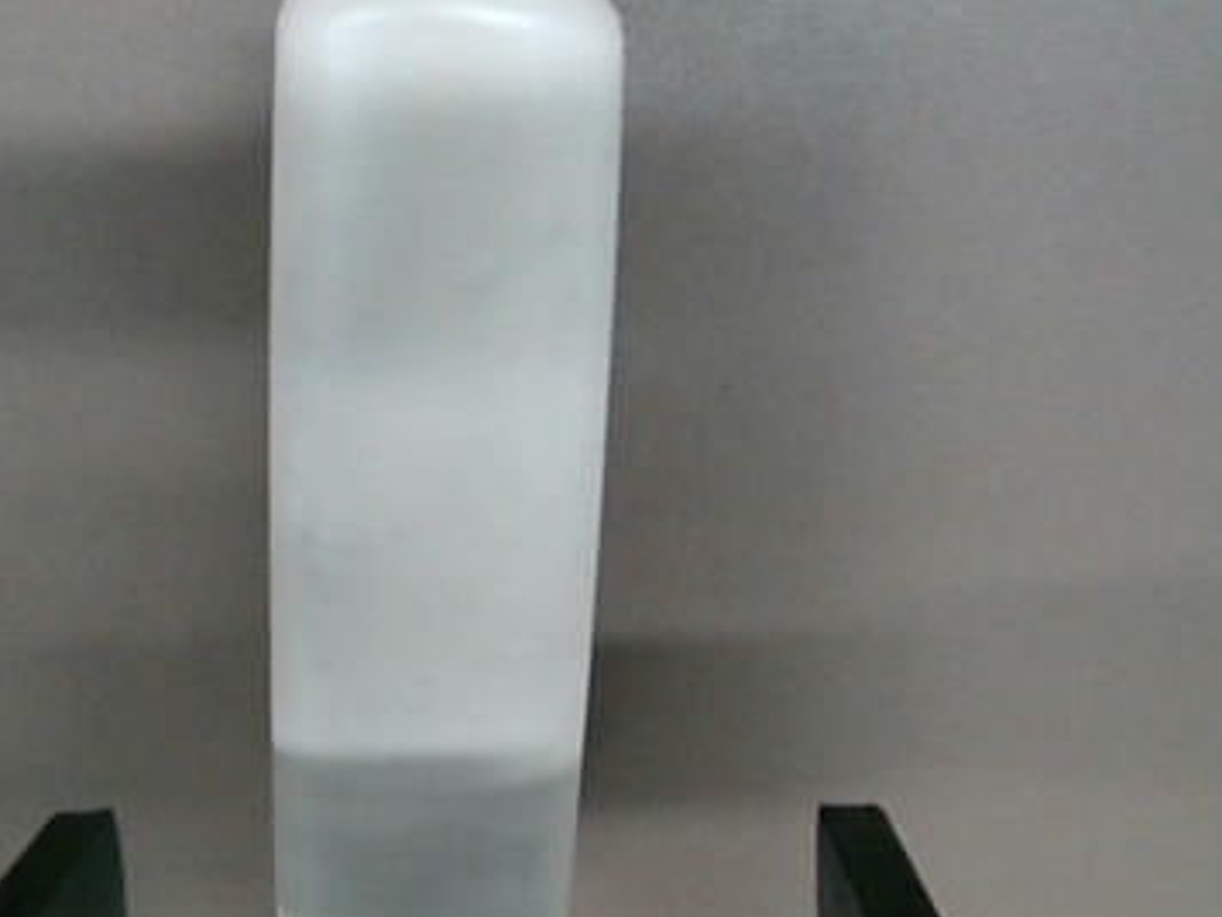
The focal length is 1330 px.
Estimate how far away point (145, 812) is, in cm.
20.7
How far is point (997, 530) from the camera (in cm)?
19.4
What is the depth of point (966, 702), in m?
0.20
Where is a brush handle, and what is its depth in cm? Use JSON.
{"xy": [447, 73], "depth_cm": 13.8}
